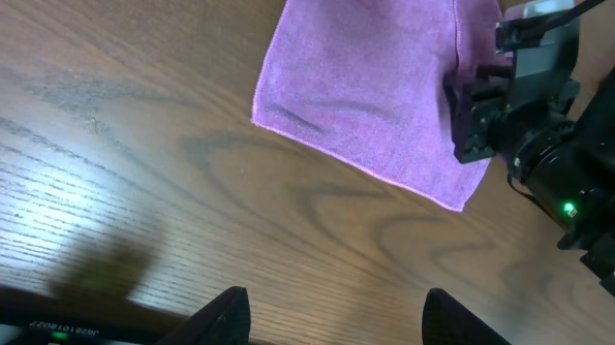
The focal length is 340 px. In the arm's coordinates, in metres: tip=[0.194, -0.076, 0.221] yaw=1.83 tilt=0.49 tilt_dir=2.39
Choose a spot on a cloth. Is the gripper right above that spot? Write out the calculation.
Cloth: at (362, 93)
Going straight down, the gripper lands at: (224, 175)
Error right in the image ≈ 0.137 m
Error up in the image ≈ 0.077 m
Image right, in the arm's axes = (cos(yaw), sin(yaw)) = (cos(1.83), sin(1.83)) = (-0.256, 0.967)
Image up, in the arm's axes = (-sin(yaw), cos(yaw)) = (-0.967, -0.256)
Move = error right × image right + error up × image up = 0.137 × (-0.256, 0.967) + 0.077 × (-0.967, -0.256) = (-0.110, 0.113) m
Goal = tip + move = (0.194, -0.076) + (-0.110, 0.113) = (0.084, 0.037) m
Length of the move = √((-0.110)² + 0.113²) = 0.158 m
Lined up (within 0.02 m)? 0.158 ≥ 0.02, so no
